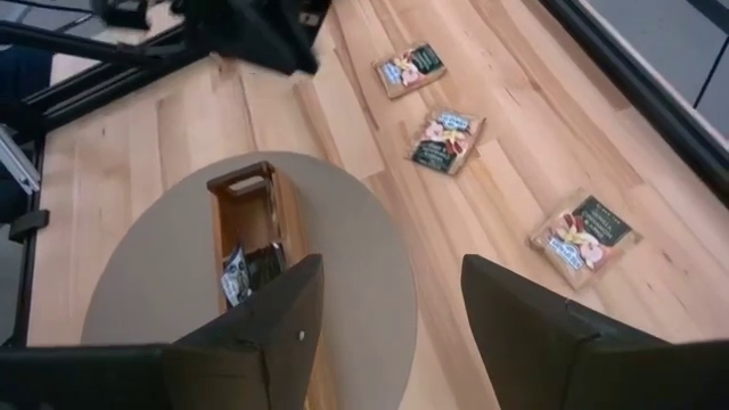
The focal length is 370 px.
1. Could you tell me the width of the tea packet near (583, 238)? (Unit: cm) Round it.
7cm
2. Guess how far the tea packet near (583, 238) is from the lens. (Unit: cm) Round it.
32cm
